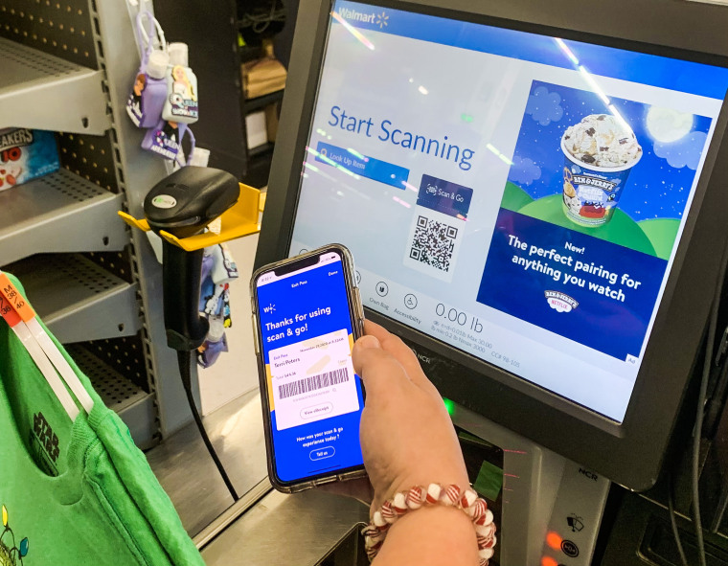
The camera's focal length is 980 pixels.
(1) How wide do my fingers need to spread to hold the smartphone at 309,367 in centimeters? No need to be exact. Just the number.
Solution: 6
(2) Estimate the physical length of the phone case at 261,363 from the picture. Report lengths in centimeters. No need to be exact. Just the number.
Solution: 15
